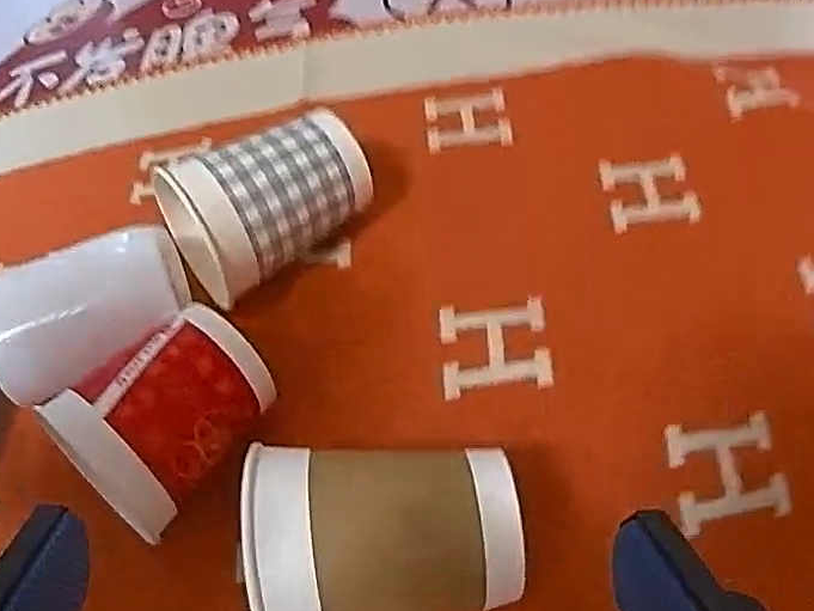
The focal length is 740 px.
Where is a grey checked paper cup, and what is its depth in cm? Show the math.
Position in the image: (264, 201)
Opposite edges: (241, 138), (295, 262)
Apparent size = sqrt((295 - 241)^2 + (262 - 138)^2) = 135 px
Physical size: about 6.3 cm
Depth = focal length * physical size / apparent size = 740 * 6.3 / 135 = 34.5 cm
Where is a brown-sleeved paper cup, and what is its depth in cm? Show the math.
Position in the image: (384, 548)
Opposite edges: (238, 554), (525, 554)
Apparent size = 525 - 238 = 287 px
Physical size: about 8.9 cm
Depth = focal length * physical size / apparent size = 740 * 8.9 / 287 = 22.9 cm
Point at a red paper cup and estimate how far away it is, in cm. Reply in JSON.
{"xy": [175, 416], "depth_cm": 26.6}
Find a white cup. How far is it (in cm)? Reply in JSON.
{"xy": [73, 321], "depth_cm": 31.2}
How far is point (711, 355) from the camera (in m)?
0.292
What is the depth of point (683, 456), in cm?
27.1
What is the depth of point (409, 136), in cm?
40.3
